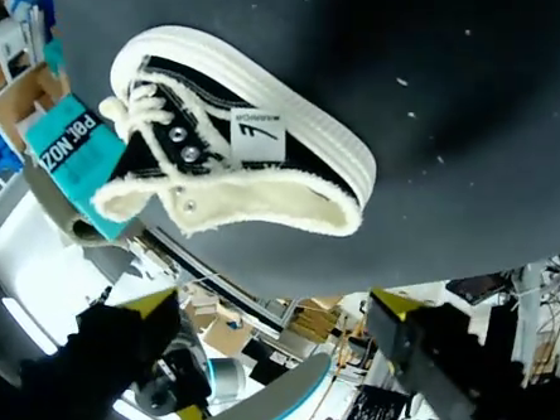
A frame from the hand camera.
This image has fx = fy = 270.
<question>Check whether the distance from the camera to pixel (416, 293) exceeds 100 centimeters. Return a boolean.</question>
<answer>True</answer>
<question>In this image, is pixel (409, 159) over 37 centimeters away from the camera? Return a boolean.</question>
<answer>False</answer>
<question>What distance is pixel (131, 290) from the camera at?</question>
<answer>Depth: 280 centimeters.</answer>
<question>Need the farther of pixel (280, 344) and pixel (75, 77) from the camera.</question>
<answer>Farther: pixel (280, 344)</answer>
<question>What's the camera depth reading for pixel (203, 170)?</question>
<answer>14 centimeters or so.</answer>
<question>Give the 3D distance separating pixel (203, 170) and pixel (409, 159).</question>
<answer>Looks like 14 centimeters.</answer>
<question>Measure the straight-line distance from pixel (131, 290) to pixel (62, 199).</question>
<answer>That's roughly 176 centimeters.</answer>
